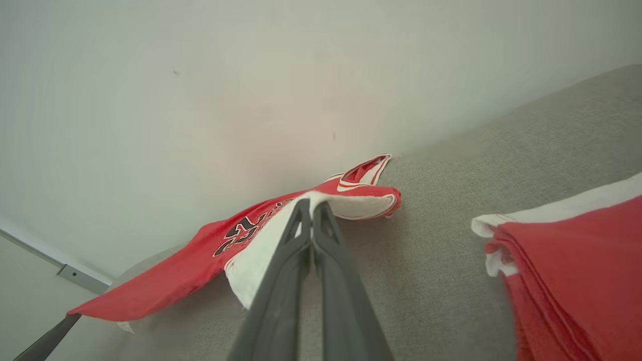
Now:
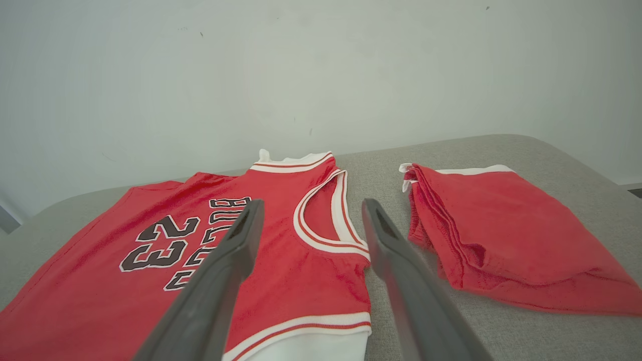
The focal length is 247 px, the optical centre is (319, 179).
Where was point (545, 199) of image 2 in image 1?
out of view
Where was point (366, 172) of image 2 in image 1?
[416, 202]
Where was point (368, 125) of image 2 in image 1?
[407, 108]
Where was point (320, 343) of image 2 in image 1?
out of view
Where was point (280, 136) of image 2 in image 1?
[302, 152]
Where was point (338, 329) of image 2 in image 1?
out of view
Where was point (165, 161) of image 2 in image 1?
[200, 207]
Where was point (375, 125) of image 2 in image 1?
[417, 104]
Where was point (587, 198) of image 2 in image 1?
out of view
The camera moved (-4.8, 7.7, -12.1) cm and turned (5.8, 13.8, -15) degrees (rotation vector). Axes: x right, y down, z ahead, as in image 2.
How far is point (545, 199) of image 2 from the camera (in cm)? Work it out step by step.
In image 1: out of view, so can't triangulate
Depth by eye ≈ 25.5 cm
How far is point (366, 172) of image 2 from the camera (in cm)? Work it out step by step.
In image 1: (416, 202)
Lens distortion: small
Corrected for the turn = (416, 202) rotated by (-5.8, -13.8, 15) degrees = (342, 241)
Parallax in y = 241 - 172 = 69 px
Pixels from centre = 241 - 179 = 62 px
Depth = (focal length * move down - pixels from centre * move ahead) / parallax = (247 * 7.7 - 62 * (-12.1)) / 69 = (1901.9 - (-750.2)) / 69 = 2652.1 / 69 = 38.4 cm
